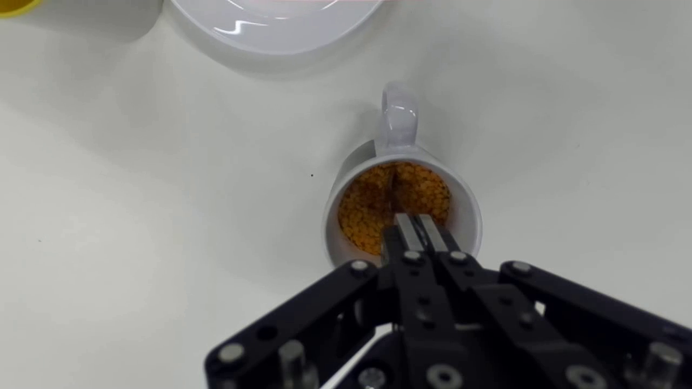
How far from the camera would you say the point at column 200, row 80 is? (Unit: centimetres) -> 29.0 centimetres or so.
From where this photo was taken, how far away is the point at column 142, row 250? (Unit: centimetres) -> Close to 33.1 centimetres.
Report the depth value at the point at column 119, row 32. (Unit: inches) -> The depth is 10.4 inches.
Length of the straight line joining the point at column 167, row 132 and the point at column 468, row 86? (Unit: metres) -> Around 0.240 metres.
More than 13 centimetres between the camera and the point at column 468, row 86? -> Yes
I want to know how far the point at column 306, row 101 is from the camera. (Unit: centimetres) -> It's about 28.9 centimetres away.
